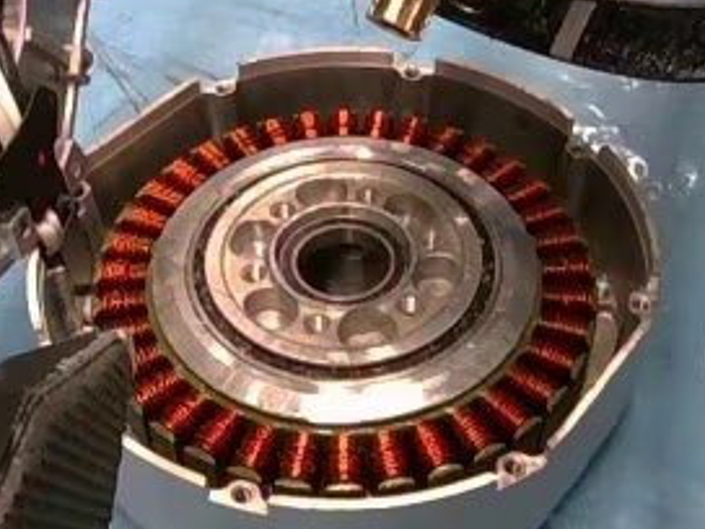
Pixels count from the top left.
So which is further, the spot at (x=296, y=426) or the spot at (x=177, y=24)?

the spot at (x=177, y=24)

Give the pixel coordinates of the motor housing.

(x=340, y=299)

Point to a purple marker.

I'd need a view that shows the purple marker, and this one doesn't.

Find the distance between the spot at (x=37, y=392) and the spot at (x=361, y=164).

around 97 mm

